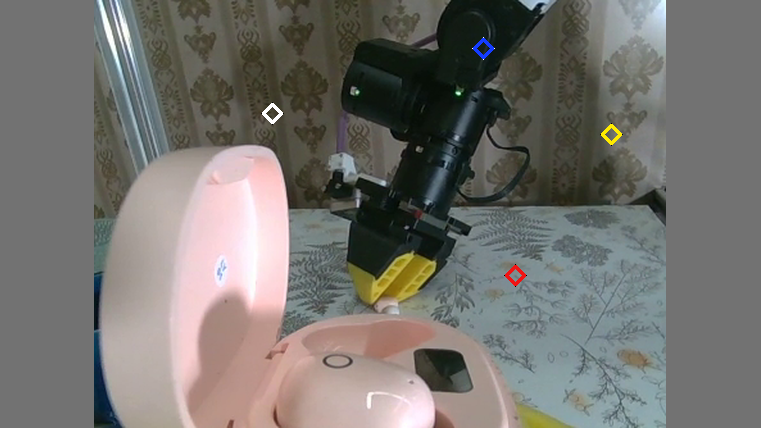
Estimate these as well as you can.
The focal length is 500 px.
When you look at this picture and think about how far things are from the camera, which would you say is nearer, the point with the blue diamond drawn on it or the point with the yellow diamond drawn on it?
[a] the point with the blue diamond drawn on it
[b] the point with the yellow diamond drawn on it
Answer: [a]
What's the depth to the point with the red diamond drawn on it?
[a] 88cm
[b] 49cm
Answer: [b]
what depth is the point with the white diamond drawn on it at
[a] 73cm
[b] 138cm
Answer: [a]
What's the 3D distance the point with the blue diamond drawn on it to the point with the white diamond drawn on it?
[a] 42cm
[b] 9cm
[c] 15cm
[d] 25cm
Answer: [a]
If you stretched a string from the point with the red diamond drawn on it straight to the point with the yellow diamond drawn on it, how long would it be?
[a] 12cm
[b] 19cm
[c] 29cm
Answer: [c]
